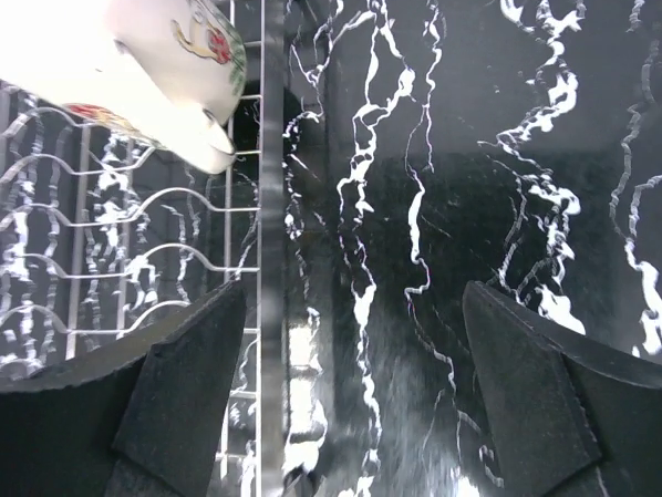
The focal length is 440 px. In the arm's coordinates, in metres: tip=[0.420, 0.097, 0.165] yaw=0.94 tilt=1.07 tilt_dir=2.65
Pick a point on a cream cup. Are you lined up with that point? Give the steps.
Cream cup: pixel (145, 43)
Going straight down, the gripper lands at: (413, 303)
Offset right in the picture ≈ -0.105 m
Offset up in the picture ≈ 0.122 m
Picture right, in the arm's axes = (cos(yaw), sin(yaw)) = (cos(0.94), sin(0.94)) = (0.590, 0.808)
Picture up, in the arm's axes = (-sin(yaw), cos(yaw)) = (-0.808, 0.590)
Move = offset right × picture right + offset up × picture up = -0.105 × (0.590, 0.808) + 0.122 × (-0.808, 0.590) = (-0.161, -0.013) m
Target = tip + move = (0.420, 0.097) + (-0.161, -0.013) = (0.259, 0.084) m
Distance to move = √((-0.161)² + (-0.013)²) = 0.162 m
Lined up (within 0.02 m)? 0.162 ≥ 0.02, so no
